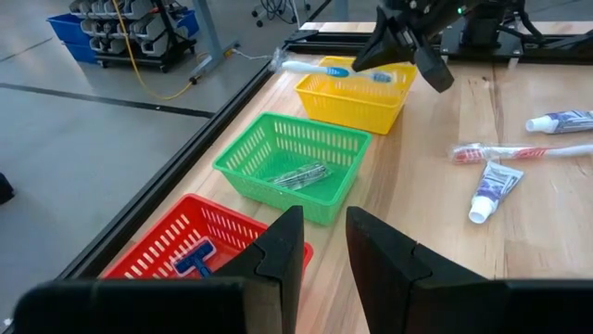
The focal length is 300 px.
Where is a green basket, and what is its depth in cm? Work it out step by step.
Position in the image: (279, 149)
Edge pixels: (271, 206), (304, 119)
Size in pixels = sqrt((304 - 271)^2 + (206 - 119)^2) = 93 px
True size: about 11.7 cm
Distance = focal length * true size / size in pixels = 300 * 11.7 / 93 = 37.7 cm
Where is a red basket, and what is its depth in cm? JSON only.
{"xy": [177, 250], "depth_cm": 30.4}
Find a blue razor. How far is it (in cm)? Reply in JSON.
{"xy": [195, 264], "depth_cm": 29.9}
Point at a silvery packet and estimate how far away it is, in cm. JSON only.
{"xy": [301, 174], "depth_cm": 36.7}
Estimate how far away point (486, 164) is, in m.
0.355
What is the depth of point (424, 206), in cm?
32.6
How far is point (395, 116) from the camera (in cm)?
40.8
